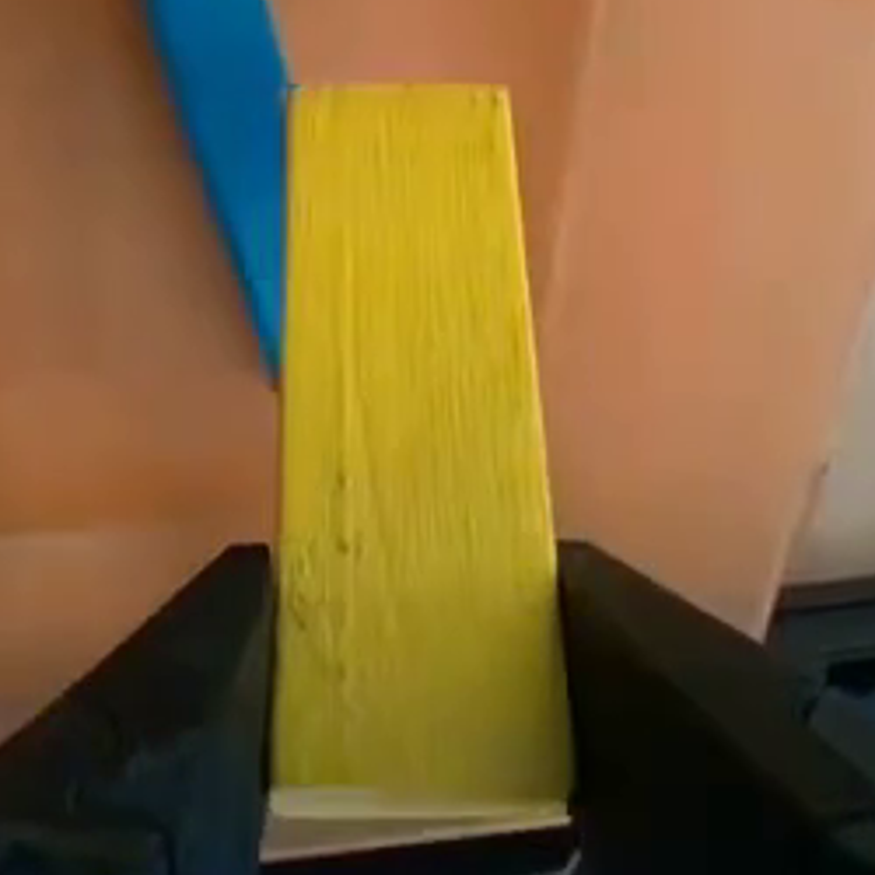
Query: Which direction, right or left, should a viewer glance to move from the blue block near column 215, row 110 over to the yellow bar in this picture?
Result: right
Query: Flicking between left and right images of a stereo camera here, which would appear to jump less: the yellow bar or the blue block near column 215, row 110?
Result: the blue block
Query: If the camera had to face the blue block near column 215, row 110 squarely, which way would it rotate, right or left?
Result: left
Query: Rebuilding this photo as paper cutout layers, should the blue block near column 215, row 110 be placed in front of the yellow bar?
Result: no
